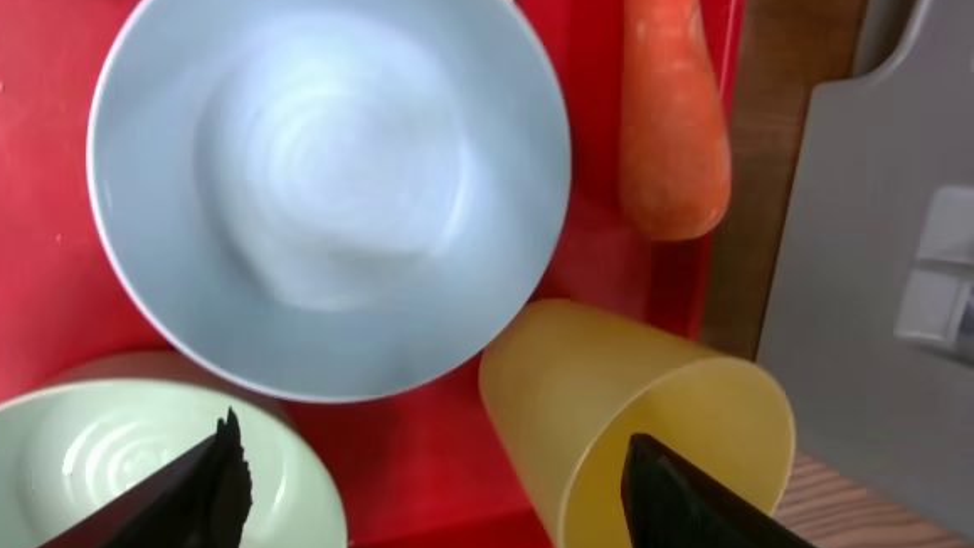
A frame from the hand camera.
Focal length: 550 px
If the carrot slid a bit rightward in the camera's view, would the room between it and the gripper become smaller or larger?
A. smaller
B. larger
B
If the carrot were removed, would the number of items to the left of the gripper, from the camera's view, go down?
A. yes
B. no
B
